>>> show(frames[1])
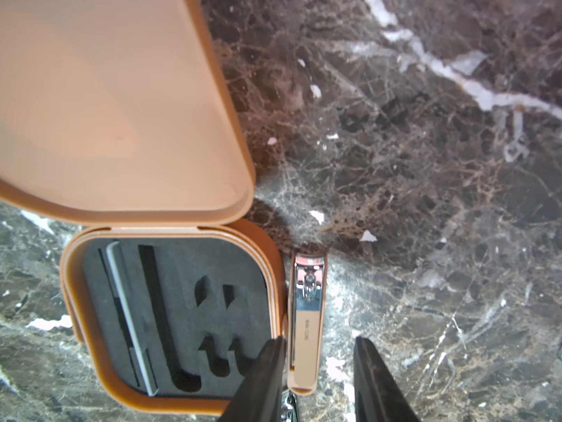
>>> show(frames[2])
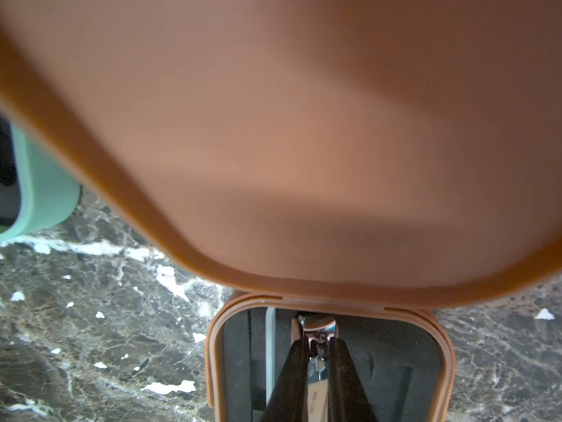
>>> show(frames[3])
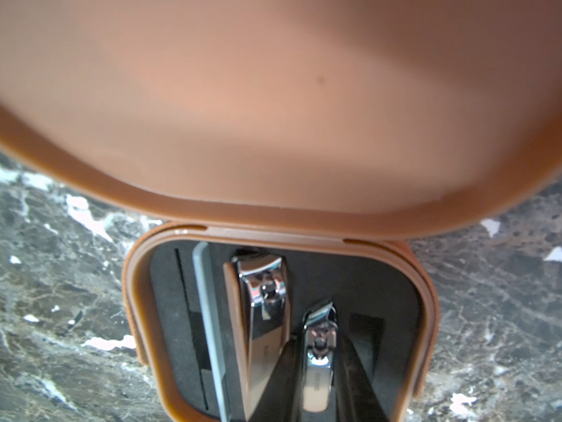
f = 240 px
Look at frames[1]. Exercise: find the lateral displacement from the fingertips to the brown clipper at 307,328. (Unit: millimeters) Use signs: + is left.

6

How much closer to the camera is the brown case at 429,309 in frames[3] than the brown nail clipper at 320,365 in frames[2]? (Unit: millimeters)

32

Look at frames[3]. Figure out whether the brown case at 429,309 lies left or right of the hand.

right

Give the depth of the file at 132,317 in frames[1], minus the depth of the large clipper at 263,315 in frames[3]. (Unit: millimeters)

46

